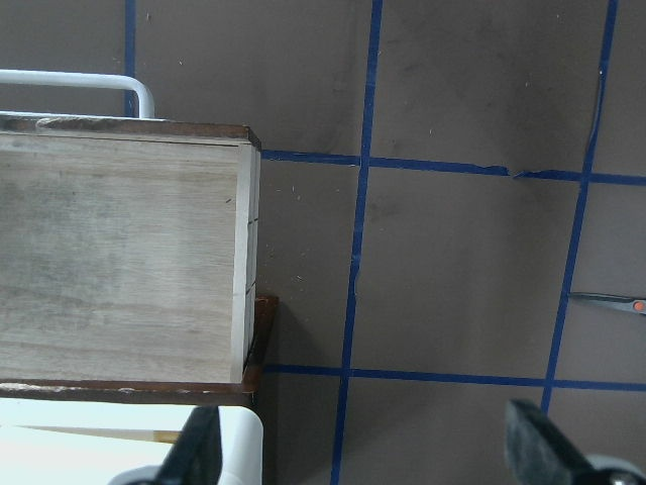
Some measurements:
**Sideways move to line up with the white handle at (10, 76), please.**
left 241 mm

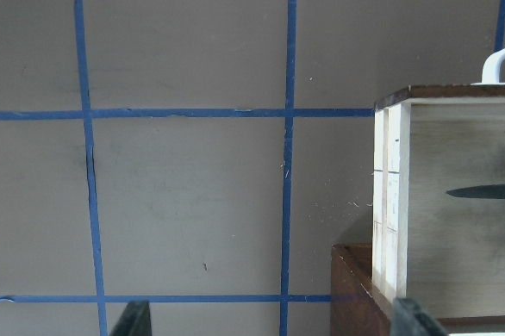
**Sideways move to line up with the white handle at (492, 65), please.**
right 191 mm

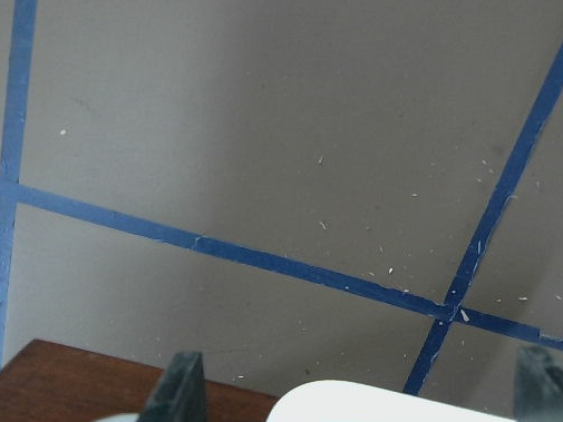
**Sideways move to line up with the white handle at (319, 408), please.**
left 12 mm

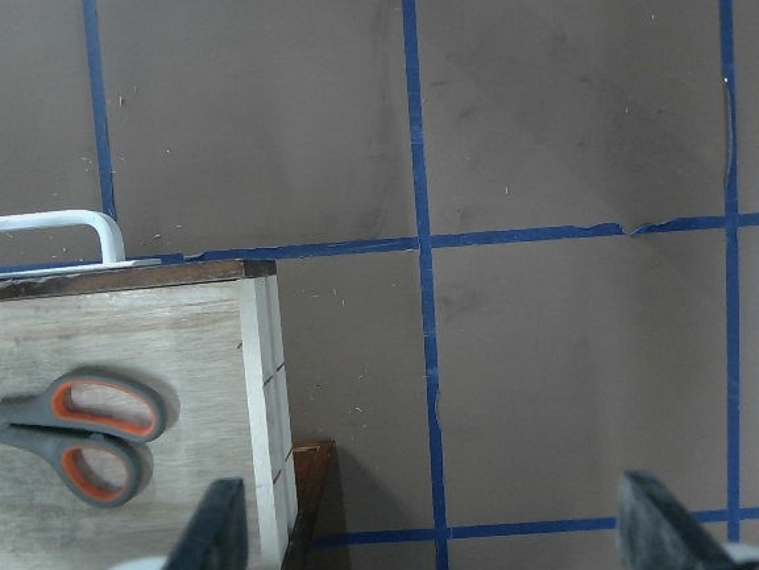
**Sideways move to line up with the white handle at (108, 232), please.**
left 160 mm

